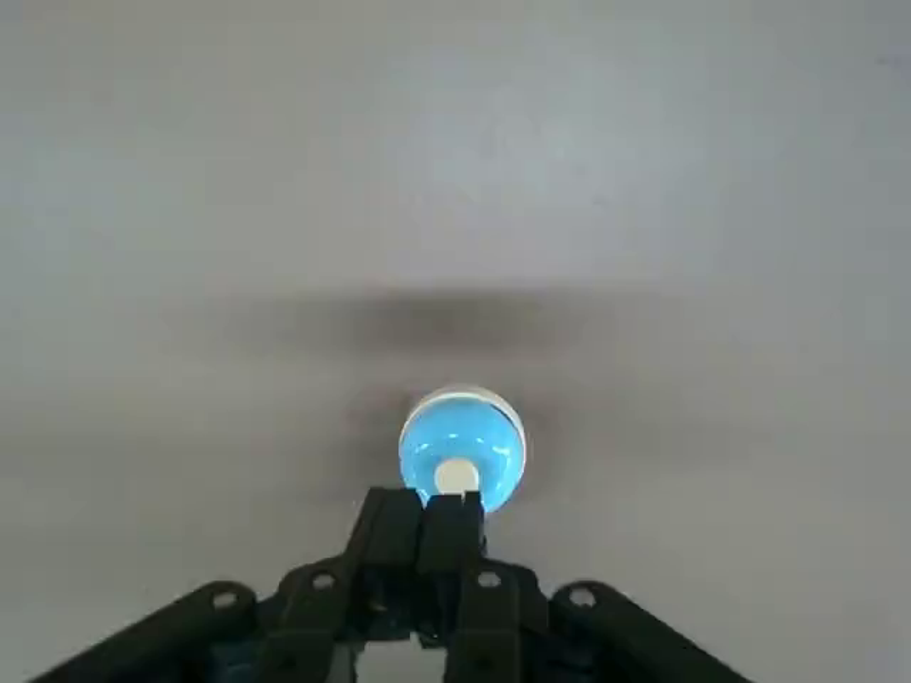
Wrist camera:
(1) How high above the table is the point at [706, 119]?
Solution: around 0 millimeters
